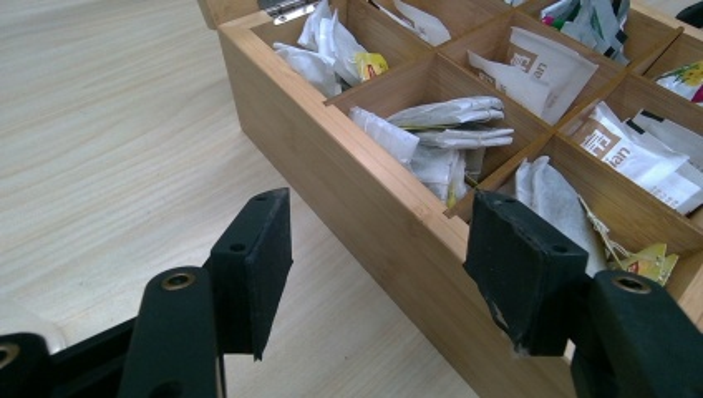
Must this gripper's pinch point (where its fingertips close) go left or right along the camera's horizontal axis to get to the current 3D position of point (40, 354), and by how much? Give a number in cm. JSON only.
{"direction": "left", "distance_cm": 5.8}

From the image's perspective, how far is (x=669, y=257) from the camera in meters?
0.139

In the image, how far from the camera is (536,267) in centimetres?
6.9

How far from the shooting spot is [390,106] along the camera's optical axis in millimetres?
185

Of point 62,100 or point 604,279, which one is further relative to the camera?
point 62,100

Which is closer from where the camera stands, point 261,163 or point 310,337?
point 310,337

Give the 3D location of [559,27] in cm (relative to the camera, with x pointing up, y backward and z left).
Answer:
(9.8, -20.4, -12.0)

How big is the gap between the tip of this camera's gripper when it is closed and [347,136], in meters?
0.046

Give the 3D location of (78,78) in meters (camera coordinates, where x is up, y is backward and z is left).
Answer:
(0.088, -0.263, 0.200)

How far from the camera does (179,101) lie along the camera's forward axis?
0.255 m

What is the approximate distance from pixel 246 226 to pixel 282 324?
0.355ft

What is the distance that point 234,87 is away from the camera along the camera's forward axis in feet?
0.686

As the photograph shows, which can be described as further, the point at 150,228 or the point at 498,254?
the point at 150,228

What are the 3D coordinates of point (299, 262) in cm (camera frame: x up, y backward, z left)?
(-3.5, -19.2, 2.7)

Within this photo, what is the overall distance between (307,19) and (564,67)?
0.474ft

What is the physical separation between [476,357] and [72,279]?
19.5 cm

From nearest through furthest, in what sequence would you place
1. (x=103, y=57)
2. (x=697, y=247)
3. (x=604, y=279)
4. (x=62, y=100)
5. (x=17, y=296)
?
(x=604, y=279) → (x=697, y=247) → (x=17, y=296) → (x=62, y=100) → (x=103, y=57)

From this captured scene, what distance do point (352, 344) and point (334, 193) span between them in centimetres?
7.2

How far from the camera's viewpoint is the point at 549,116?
8.48 inches

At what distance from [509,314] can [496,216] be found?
2.2cm

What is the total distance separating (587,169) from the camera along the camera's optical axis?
0.150 metres

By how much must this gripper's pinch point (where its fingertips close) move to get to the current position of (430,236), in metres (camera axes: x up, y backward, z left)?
(-0.007, -0.013, -0.017)

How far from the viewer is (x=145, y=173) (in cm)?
21.8

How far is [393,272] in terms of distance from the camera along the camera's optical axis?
0.166 metres

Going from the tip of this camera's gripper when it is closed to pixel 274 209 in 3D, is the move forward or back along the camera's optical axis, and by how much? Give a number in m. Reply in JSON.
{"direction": "back", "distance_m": 0.024}

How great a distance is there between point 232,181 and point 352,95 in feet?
0.330

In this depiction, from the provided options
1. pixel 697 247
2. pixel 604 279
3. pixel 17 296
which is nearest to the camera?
pixel 604 279
